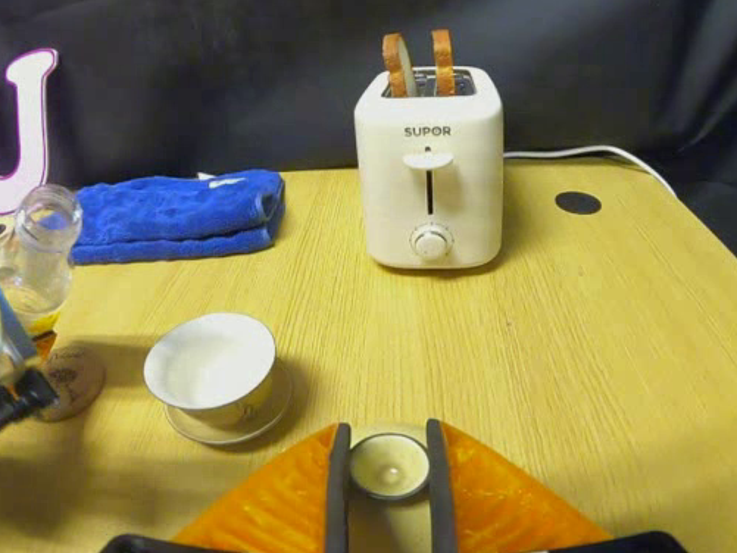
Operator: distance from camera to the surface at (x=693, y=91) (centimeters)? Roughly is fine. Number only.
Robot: 48
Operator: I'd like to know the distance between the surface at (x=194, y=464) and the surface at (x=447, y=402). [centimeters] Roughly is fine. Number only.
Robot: 18
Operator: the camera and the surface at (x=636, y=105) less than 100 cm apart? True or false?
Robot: True.
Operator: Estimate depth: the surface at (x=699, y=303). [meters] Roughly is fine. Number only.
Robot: 0.35
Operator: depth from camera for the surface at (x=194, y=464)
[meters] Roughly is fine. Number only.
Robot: 0.28
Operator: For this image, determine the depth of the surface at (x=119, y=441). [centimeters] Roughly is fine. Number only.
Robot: 29
